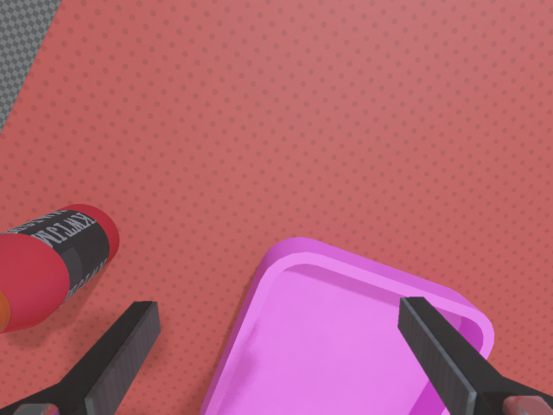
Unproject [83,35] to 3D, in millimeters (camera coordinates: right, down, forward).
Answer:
(-114, -101, 185)

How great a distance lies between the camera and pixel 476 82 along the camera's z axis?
0.203 m

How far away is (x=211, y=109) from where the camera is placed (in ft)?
0.653

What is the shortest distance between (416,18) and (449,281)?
0.184 m

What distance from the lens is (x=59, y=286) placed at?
15.1 centimetres

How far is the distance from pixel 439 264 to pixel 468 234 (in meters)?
0.030

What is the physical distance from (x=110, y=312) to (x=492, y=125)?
0.978 ft

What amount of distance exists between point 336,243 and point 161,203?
0.125 m

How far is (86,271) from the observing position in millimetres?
177

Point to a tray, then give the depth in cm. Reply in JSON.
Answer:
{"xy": [332, 338], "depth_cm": 24.2}

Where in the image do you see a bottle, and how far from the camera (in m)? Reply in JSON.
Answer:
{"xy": [51, 262], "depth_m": 0.150}

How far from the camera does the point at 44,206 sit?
0.209 metres

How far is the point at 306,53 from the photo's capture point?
0.635 feet

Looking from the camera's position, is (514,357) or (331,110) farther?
(514,357)

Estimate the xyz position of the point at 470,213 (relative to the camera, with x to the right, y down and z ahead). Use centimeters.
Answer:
(13.9, 0.4, 22.6)

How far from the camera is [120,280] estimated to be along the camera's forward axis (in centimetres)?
22.5

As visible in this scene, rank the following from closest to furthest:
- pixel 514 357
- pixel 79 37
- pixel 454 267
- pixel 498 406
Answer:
pixel 498 406, pixel 79 37, pixel 454 267, pixel 514 357

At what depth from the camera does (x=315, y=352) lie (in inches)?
9.64

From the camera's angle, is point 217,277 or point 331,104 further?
point 217,277
